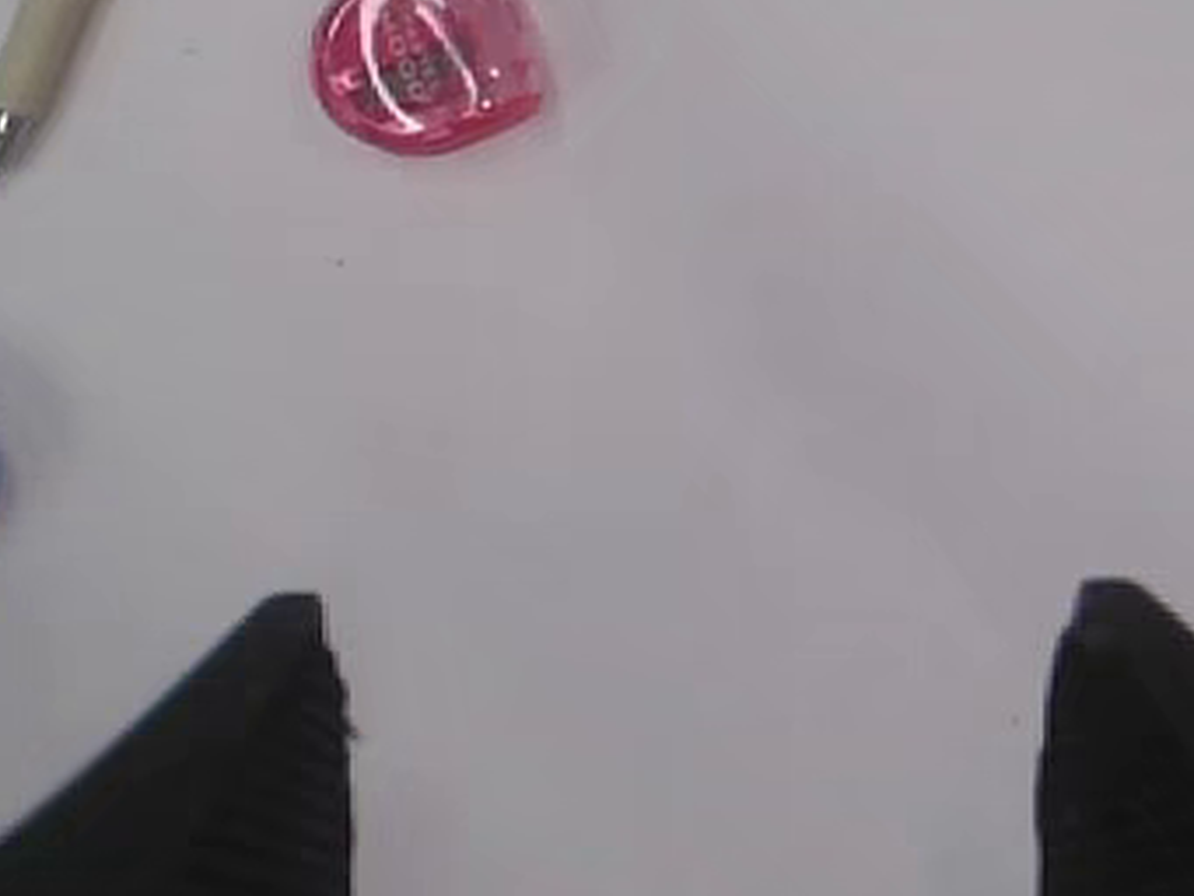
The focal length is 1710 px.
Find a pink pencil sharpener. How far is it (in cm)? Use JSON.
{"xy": [425, 54], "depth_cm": 32.1}
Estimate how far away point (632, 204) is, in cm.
33.6
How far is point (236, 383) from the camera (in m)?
0.34
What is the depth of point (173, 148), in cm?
33.8
